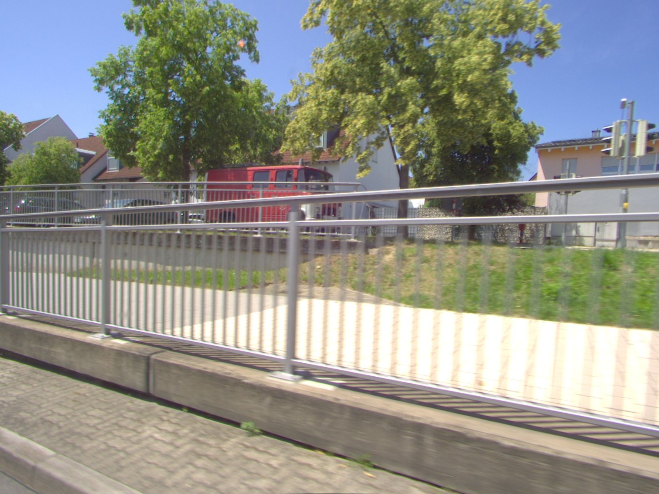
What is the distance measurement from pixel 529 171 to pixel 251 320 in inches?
810

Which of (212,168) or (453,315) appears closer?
(453,315)

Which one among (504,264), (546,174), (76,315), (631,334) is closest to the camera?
(631,334)

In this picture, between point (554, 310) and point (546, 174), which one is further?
point (546, 174)

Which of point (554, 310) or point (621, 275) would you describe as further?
point (621, 275)

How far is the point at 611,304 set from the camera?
5.58m

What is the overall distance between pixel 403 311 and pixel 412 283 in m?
1.60

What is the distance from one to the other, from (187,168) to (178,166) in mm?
1777

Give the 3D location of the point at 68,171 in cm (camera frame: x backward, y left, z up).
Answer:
(-4381, 2824, 788)

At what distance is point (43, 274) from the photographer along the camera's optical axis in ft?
16.0

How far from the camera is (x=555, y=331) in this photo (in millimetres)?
4659

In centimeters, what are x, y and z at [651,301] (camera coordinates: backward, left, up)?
(-552, -440, -73)

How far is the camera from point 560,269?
716 cm

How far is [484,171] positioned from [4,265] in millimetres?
21665

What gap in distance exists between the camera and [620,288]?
6.24 meters

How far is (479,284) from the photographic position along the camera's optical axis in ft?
22.6

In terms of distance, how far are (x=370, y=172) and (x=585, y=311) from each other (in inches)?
207

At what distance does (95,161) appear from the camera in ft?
163

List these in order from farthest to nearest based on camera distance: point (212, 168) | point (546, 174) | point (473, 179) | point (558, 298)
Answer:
point (546, 174) → point (473, 179) → point (212, 168) → point (558, 298)

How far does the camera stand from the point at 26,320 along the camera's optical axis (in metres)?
5.06

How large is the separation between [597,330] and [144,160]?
14357 mm

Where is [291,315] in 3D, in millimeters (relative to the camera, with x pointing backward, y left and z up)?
(-5431, 503, -887)

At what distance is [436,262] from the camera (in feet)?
26.6
